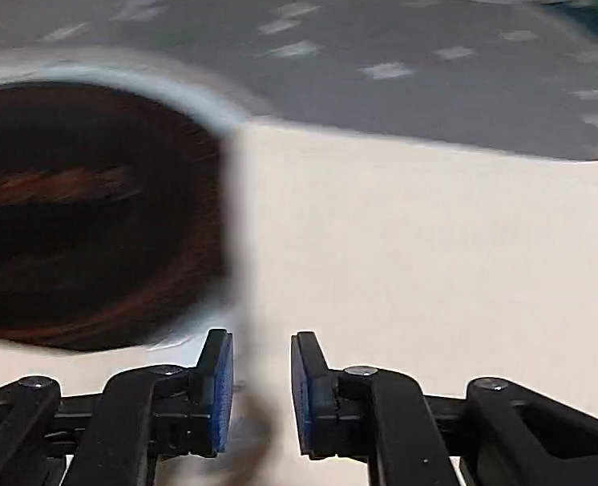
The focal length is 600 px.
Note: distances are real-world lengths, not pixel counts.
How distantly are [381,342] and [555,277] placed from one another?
0.360ft

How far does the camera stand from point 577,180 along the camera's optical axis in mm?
349

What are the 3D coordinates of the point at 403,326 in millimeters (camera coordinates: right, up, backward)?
(43, -34, -239)

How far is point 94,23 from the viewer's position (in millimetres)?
416

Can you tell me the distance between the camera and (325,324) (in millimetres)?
232

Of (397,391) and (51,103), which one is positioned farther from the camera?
(51,103)

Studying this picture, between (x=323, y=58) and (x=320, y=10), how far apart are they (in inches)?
4.29

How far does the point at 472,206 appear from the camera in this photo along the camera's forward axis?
310 mm

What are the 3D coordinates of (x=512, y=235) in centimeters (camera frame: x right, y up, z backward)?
(11.2, 0.3, -29.9)

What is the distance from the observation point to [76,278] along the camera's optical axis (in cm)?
23.7

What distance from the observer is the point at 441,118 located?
0.392 m

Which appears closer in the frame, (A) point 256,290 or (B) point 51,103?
(A) point 256,290

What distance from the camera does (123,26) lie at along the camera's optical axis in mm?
422

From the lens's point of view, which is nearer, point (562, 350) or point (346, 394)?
point (346, 394)

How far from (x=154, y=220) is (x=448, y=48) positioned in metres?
0.343

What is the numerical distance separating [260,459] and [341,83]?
0.286m

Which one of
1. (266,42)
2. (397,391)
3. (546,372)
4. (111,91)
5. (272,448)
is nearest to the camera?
(397,391)

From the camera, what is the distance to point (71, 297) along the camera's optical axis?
0.752 feet

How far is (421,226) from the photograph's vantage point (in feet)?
0.953

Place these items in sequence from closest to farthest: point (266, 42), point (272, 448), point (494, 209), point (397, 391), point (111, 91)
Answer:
point (397, 391), point (272, 448), point (494, 209), point (111, 91), point (266, 42)

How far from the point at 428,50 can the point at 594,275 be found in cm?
27.5

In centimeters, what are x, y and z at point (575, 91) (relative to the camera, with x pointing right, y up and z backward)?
(25.6, 13.4, -49.0)

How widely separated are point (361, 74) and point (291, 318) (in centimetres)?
24.7
